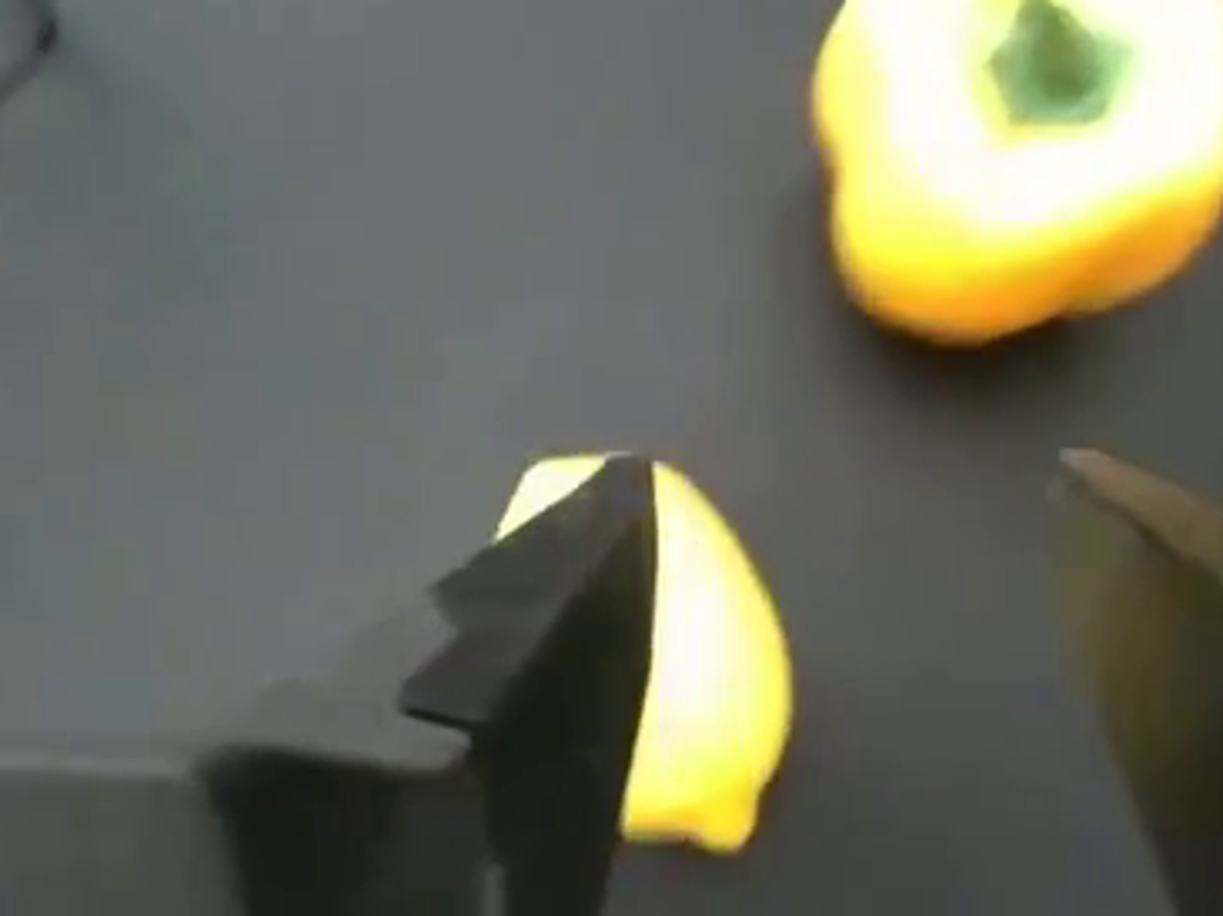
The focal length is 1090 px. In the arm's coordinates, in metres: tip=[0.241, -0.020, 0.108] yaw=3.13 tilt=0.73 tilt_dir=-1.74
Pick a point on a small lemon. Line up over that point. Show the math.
Small lemon: pixel (686, 666)
Where the gripper would land: (751, 605)
Offset right in the picture ≈ -0.011 m
Offset up in the picture ≈ -0.010 m
Picture right, in the arm's axes = (cos(yaw), sin(yaw)) = (cos(3.13), sin(3.13)) = (-1.000, 0.012)
Picture up, in the arm's axes = (-sin(yaw), cos(yaw)) = (-0.012, -1.000)
Move = offset right × picture right + offset up × picture up = -0.011 × (-1.000, 0.012) + (-0.010) × (-0.012, -1.000) = (0.011, 0.010) m
Target = tip + move = (0.241, -0.020) + (0.011, 0.010) = (0.252, -0.010) m
Length of the move = √(0.011² + 0.010²) = 0.015 m
Lined up to begin with (within 0.02 m)? 0.015 < 0.02, so yes
